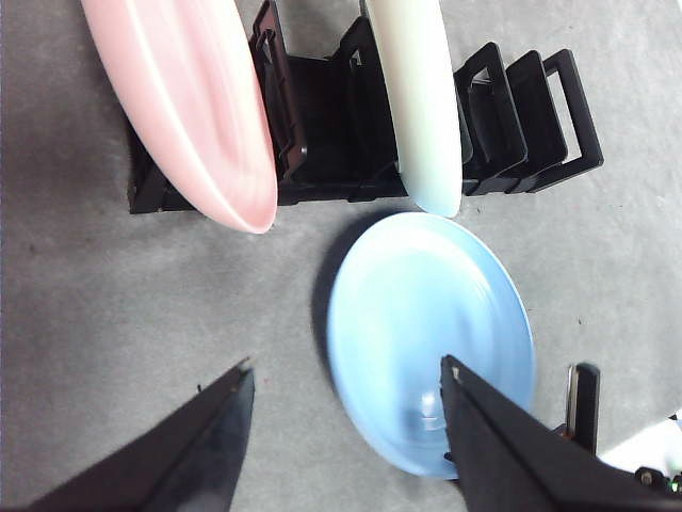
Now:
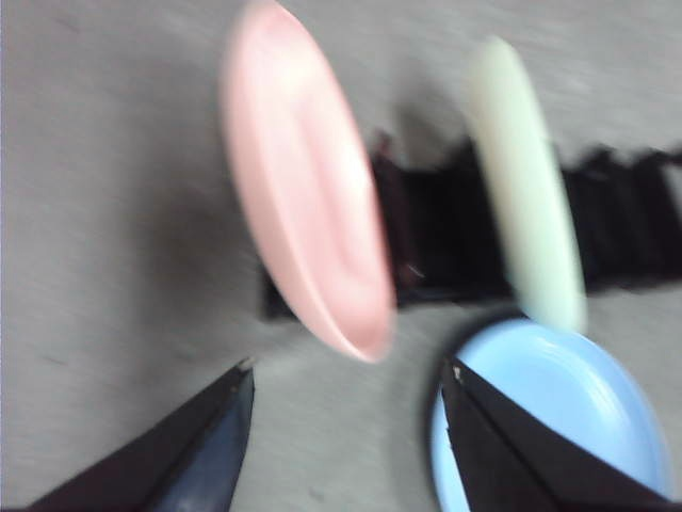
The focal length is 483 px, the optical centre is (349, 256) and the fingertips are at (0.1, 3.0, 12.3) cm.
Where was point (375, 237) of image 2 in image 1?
[259, 121]
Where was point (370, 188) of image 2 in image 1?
[251, 71]
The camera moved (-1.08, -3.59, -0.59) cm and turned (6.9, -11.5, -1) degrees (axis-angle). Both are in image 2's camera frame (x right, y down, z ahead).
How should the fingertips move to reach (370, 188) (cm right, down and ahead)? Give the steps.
In image 1: (251, 71)
Lens distortion: small
Without the rotation = (251, 71) rotated by (-6.9, 11.5, 1) degrees = (354, 137)
Parallax in y = 137 − 188 = -51 px
Pixels from centre = 137 − 256 = -119 px
Depth = (focal length × move down − pixels from centre × move ahead) ÷ parallax = (483 × (-3.59) − (-119) × (-0.59)) ÷ (-51) = (-1733.97 − 70.21) ÷ (-51) = -1804.18 ÷ (-51) = 35.4 cm
Right of the camera = (x − centre x) × depth ÷ focal length = (370 − 349) × 35.4 ÷ 483 = 1.5 cm
Down from the camera = (y − centre y) × depth ÷ focal length = (188 − 256) × 35.4 ÷ 483 = -5.0 cm
From the fingertips = (right, down, depth) − fingertips = (1.5, -5.0, 35.4) − (0.1, 3.0, 12.3) = (1.4, -8.0, 23.1) cm
Is that point where the fingertips would close? no
